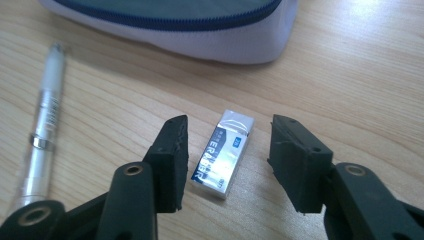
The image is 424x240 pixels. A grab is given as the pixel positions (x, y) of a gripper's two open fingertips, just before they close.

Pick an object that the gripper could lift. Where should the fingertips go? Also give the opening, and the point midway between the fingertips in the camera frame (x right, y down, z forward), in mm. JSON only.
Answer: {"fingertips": [[190, 140], [263, 167]], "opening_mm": 41, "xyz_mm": [7, 18, 115]}

